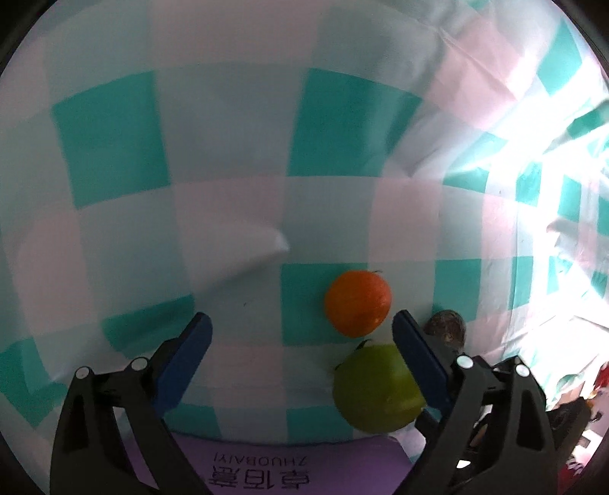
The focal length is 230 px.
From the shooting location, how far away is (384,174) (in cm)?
11.9

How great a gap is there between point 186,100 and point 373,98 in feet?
0.324

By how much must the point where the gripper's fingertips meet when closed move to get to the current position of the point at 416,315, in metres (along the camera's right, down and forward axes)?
(0.070, 0.004, 0.001)

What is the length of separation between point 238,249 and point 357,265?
0.063 meters

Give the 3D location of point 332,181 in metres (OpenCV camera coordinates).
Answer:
(0.014, -0.037, 0.115)

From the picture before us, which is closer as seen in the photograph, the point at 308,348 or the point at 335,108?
the point at 335,108

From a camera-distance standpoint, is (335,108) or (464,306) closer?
(335,108)

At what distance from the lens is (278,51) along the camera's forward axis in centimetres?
8.8

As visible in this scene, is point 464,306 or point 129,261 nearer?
point 129,261

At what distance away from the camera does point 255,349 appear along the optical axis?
12.3 cm

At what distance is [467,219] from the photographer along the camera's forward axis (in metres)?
0.128

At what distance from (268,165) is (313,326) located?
0.088 metres

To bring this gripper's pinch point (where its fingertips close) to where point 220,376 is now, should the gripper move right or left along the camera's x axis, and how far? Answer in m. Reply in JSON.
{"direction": "left", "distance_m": 0.051}

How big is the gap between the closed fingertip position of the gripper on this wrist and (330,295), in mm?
21

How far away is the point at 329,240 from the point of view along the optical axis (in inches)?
4.70

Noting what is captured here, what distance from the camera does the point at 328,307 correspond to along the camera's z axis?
0.394 feet

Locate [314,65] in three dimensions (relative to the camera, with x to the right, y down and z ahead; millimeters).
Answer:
(5, -97, 93)

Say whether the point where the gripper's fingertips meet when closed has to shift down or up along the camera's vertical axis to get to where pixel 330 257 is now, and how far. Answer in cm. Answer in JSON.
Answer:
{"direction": "up", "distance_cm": 3.3}

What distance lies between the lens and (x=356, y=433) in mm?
138

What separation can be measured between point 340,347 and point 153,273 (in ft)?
0.380

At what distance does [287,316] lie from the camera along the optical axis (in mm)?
124

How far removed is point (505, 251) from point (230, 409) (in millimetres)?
234

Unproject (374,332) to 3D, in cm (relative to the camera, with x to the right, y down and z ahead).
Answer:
(4.2, 4.7, 13.0)

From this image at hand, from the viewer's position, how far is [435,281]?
0.129 m

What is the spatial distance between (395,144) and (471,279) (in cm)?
10.4
